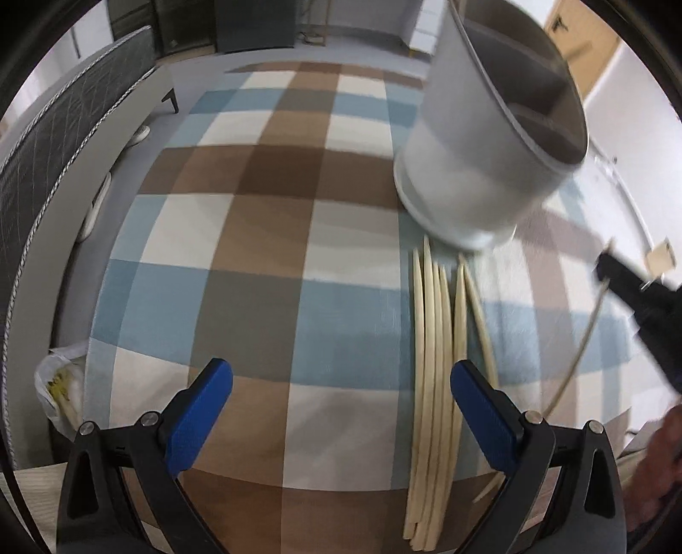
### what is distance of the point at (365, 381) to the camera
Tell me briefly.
5.7 inches from the camera.

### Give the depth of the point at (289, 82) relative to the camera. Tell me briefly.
10.1 inches, roughly.

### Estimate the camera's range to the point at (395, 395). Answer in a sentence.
The depth is 5.6 inches.

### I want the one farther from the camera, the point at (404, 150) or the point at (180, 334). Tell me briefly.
Probably the point at (404, 150).

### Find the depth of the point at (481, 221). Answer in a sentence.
That's 5.8 inches.

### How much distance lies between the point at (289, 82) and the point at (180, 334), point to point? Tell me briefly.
Best guess: 12.5 inches.

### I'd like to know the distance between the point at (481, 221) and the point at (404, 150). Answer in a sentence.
I get 3.0 inches.

